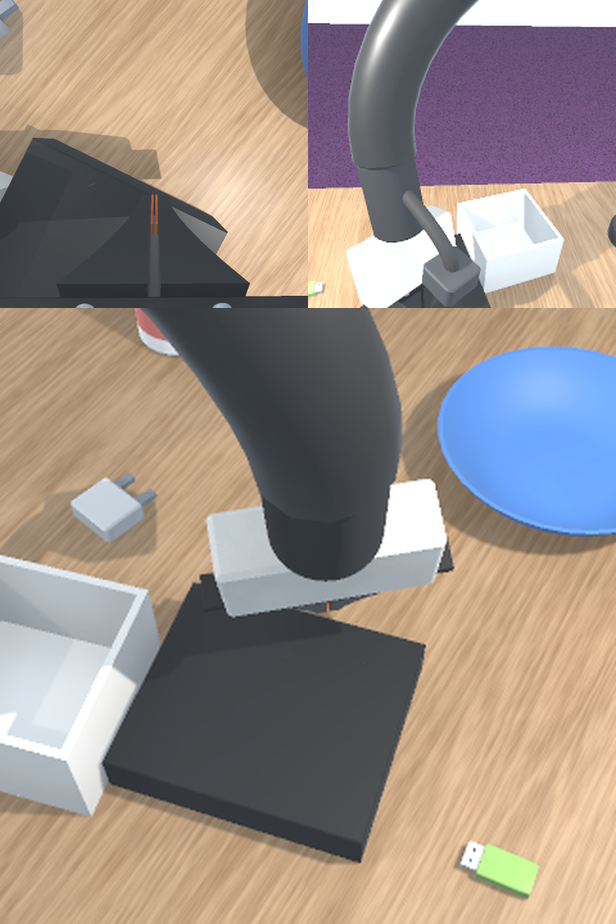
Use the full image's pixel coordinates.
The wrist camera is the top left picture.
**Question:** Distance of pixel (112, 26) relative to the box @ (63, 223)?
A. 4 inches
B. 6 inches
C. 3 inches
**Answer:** B

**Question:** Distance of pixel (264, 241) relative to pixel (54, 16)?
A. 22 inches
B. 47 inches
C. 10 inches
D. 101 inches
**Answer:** C

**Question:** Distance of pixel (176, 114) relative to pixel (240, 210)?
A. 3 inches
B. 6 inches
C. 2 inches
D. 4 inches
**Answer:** D

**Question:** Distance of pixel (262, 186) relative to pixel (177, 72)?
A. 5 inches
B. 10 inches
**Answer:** A

